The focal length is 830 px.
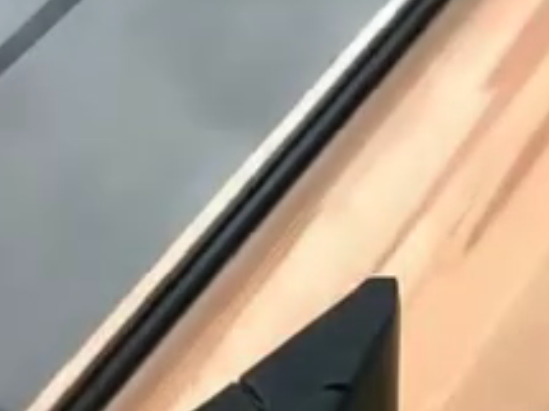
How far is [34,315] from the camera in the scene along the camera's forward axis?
1.669 meters

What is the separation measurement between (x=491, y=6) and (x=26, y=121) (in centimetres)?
146.6

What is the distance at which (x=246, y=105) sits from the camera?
177.4cm

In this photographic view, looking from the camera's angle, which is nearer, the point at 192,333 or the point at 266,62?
the point at 192,333

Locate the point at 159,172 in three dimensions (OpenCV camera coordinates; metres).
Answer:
(-0.222, -0.068, 1.756)

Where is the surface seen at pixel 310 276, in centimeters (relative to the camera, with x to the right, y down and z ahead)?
(2.7, 4.9, 57.4)

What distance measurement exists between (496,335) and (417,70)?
0.223 meters

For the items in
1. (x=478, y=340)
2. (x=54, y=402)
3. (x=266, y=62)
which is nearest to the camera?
(x=478, y=340)

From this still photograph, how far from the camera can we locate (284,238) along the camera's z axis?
59.3 centimetres

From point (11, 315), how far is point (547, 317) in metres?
1.352

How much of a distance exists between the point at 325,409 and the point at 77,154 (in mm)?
1821

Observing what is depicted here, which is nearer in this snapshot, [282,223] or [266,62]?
[282,223]

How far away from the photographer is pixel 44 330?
1646 millimetres

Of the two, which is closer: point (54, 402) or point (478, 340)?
point (478, 340)

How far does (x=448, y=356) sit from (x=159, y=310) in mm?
196

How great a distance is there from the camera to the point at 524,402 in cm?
49.0

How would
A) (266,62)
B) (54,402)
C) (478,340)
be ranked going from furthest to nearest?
(266,62) → (54,402) → (478,340)

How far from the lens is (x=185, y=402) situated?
21.96 inches

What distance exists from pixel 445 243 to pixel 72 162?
1.386 meters

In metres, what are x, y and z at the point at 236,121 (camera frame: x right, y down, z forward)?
(-0.071, -0.175, 1.763)

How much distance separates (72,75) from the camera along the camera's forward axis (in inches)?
77.35

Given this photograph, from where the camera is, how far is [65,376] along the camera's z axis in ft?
1.919

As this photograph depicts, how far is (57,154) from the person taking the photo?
6.099ft
